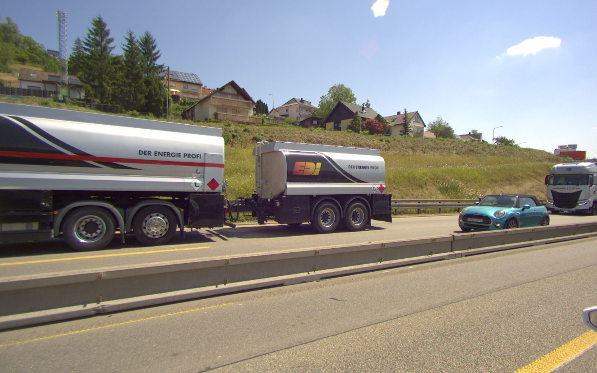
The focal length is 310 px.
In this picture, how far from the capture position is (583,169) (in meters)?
22.1

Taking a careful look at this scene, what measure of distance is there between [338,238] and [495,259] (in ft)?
12.4

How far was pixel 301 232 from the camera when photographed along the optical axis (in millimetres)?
9674

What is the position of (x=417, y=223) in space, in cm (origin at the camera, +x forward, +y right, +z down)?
(1267, 482, 140)

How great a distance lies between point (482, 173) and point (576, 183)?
41.8ft

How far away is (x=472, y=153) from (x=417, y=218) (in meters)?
50.4

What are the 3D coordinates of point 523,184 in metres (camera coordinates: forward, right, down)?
(37.58, 27.29, -0.56)

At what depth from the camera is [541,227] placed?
933 centimetres

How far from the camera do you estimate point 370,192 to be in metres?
11.1

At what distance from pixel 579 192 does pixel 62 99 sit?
51783mm

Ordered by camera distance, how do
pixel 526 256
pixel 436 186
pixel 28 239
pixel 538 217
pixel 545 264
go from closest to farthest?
pixel 545 264, pixel 526 256, pixel 28 239, pixel 538 217, pixel 436 186

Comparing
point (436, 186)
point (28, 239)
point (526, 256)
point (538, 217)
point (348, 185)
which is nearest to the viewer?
point (526, 256)

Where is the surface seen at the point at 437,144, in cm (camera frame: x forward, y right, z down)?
(5723, 2563, -796)

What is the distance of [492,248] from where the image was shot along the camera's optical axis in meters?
7.78

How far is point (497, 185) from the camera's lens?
33.9 m

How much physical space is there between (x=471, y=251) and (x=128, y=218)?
326 inches

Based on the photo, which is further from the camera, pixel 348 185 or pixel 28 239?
pixel 348 185

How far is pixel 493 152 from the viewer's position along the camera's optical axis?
210 ft

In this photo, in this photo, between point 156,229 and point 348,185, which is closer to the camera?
point 156,229

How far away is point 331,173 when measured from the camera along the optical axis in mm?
10593

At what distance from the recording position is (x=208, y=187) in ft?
27.0

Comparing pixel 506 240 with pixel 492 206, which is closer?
pixel 506 240

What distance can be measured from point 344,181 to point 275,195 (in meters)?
2.48
